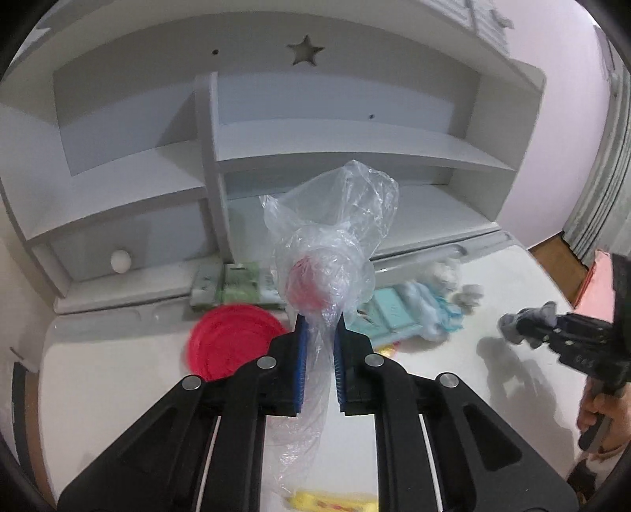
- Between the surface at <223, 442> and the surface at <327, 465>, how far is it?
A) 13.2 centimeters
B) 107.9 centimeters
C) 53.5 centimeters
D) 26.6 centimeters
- A) 13.2 centimeters
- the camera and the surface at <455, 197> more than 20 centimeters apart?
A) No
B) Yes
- B) Yes
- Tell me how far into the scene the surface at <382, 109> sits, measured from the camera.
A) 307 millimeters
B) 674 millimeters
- A) 307 millimeters
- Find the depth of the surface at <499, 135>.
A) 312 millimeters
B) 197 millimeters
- A) 312 millimeters
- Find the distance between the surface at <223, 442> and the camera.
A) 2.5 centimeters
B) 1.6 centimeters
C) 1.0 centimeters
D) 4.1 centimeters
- D) 4.1 centimeters
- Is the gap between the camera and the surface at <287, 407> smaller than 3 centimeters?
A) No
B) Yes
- A) No
